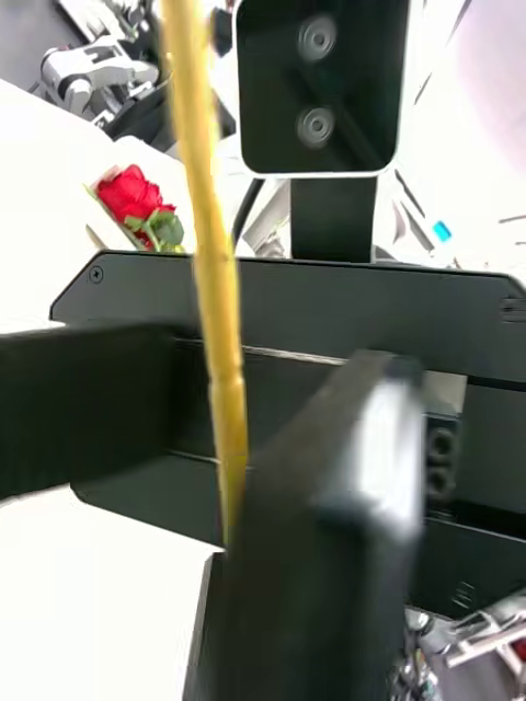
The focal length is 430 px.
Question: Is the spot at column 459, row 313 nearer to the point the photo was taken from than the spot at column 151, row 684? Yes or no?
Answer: Yes.

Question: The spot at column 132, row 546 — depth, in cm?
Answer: Seen from the camera, the spot at column 132, row 546 lies at a depth of 30.5 cm.

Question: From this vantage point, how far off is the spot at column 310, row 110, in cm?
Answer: The image puts the spot at column 310, row 110 at a depth of 10.3 cm.

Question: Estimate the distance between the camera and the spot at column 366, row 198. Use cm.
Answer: The spot at column 366, row 198 sits 12.1 cm from the camera.

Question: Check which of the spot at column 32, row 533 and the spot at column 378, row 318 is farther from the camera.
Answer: Of the spot at column 32, row 533 and the spot at column 378, row 318, the more distant from the viewpoint is the spot at column 32, row 533.

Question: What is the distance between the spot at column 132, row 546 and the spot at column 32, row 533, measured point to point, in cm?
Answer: Measured point to point, the spot at column 132, row 546 and the spot at column 32, row 533 are 7.6 cm apart.

